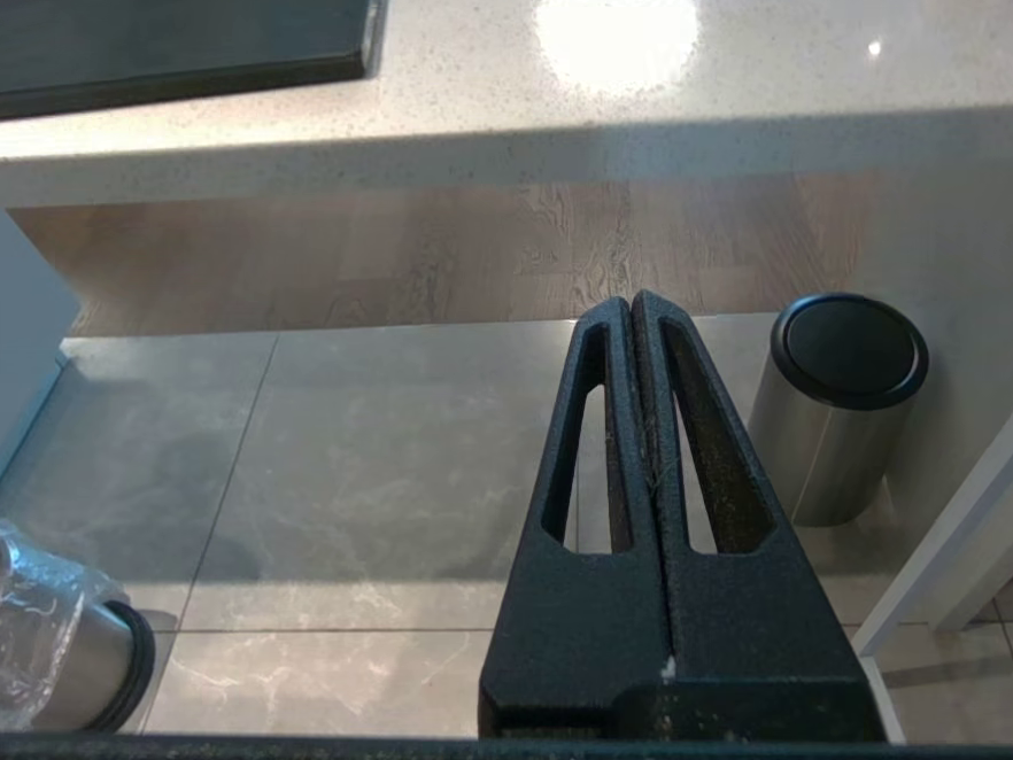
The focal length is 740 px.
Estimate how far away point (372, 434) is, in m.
1.272
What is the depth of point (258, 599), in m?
1.102
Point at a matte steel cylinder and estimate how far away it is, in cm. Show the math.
Location: (834, 409)
Edge pixels: (760, 380), (898, 439)
Size in pixels = sqrt((898 - 760)**2 + (439 - 380)**2) = 150 px
Physical size ~ 19.3 cm
Depth = focal length * physical size / size in pixels = 740 * 19.3 / 150 = 95.2 cm
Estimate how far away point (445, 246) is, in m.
1.559
